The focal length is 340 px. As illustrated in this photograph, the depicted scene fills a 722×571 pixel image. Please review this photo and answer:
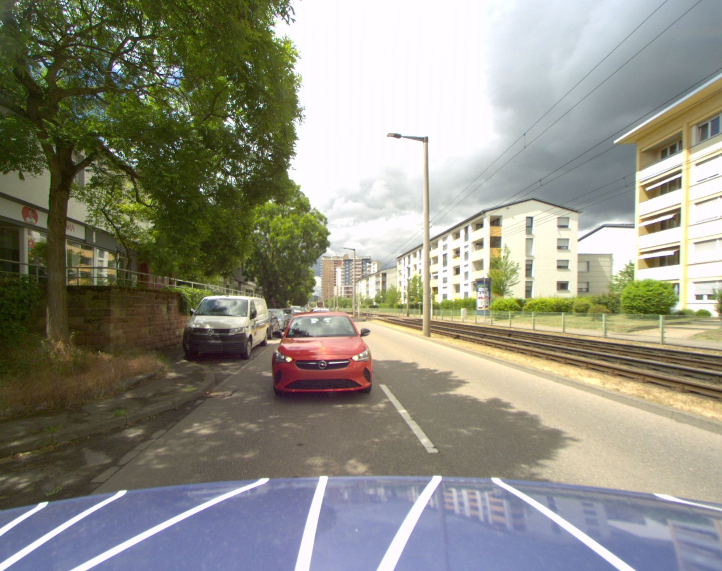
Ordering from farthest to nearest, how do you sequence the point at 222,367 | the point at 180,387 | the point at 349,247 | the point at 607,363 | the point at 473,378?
the point at 349,247, the point at 607,363, the point at 222,367, the point at 473,378, the point at 180,387

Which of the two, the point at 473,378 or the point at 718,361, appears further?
the point at 718,361

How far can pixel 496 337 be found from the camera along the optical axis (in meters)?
16.8

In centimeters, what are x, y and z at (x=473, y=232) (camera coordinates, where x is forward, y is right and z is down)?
(4929, 1504, -716)

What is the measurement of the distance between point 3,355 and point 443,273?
57.6m

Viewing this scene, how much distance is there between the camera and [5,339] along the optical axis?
5.17m

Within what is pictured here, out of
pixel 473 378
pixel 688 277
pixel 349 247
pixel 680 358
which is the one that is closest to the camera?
pixel 473 378

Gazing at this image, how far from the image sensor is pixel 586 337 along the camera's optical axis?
16965mm

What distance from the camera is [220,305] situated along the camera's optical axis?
10885 millimetres

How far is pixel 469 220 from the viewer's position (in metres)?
50.3

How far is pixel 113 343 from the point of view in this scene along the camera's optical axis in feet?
23.4

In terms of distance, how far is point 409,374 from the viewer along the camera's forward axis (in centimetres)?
759

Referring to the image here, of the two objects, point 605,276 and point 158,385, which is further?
point 605,276

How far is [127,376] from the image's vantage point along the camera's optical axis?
5.41m

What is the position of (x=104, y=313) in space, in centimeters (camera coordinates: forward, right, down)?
(704, -590, 62)

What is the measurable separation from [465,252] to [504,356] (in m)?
43.1

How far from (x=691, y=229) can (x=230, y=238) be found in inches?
1233

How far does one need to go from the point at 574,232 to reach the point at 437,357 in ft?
148

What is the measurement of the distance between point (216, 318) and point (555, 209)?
157 feet

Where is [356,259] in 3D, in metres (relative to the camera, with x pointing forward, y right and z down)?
(48.15, -1.06, -3.62)

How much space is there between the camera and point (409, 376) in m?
7.50

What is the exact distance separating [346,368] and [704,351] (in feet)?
44.2

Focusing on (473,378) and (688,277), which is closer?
(473,378)
